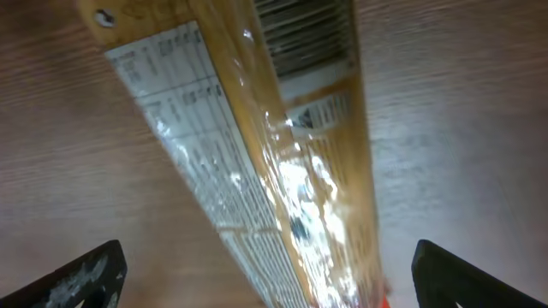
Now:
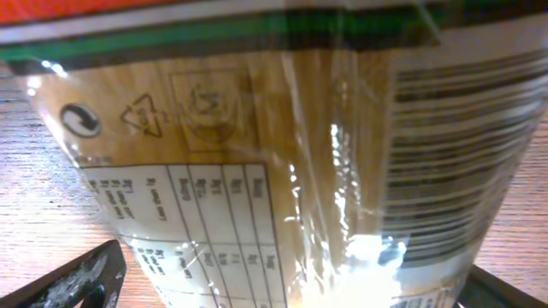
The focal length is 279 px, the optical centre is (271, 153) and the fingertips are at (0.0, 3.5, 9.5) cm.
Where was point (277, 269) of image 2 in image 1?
[223, 95]
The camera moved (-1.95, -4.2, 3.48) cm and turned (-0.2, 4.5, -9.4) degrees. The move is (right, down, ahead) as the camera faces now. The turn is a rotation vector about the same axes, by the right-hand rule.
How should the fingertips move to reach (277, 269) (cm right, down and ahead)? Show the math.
Match in image 1: (223, 95)
Lens distortion: small
Corrected for the turn = (223, 95) rotated by (0.2, -4.5, 9.4) degrees = (211, 84)
Shift in y = 84 − 269 = -185 px
Pixels from centre = 84 − 153 = -69 px
Depth = (focal length × move down − pixels from centre × move ahead) / shift = (279 × (-4.2) − (-69) × 3.48) / (-185) = (-1171.8 − (-240.12)) / (-185) = -931.68 / (-185) = 5.0 cm
Right of the camera = (x − centre x) × depth / focal length = (277 − 271) × 5.0 / 279 = 0.1 cm
Down from the camera = (y − centre y) × depth / focal length = (269 − 153) × 5.0 / 279 = 2.1 cm
Offset = (right, down, depth) − fingertips = (0.1, 2.1, 5.0) − (0.0, 3.5, 9.5) = (0.1, -1.4, -4.5) cm
Would closing now pinch that exact spot? no
